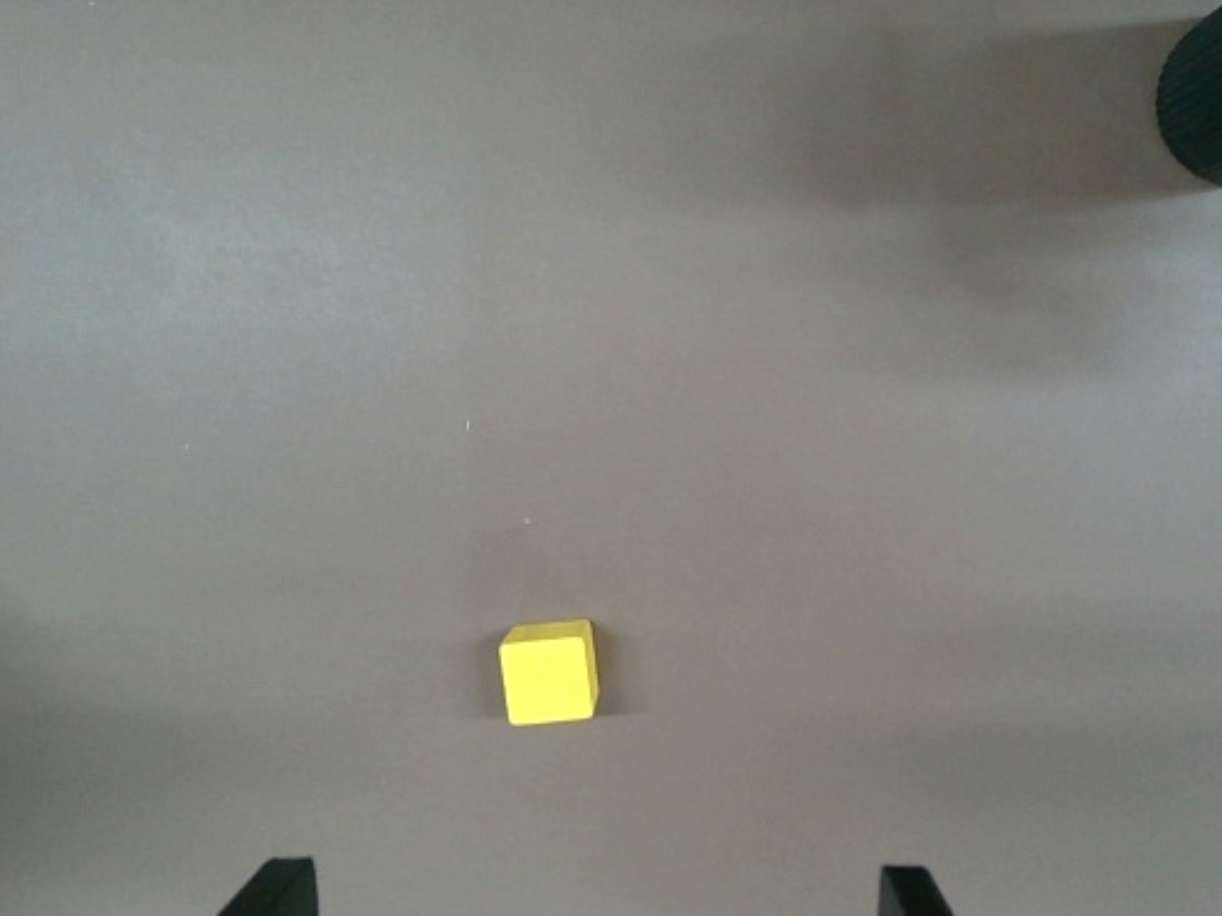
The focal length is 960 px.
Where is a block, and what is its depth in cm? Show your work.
Location: (546, 672)
Endpoints: (502, 677), (598, 668)
Apparent size = √((598 - 502)² + (677 - 668)²) = 96 px
Real size ≈ 5.5 cm
Depth = focal length · real size / apparent size = 960 · 5.5 / 96 = 55.0 cm
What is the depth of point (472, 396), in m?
0.574
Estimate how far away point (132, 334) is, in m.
0.570
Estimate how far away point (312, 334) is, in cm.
56.9
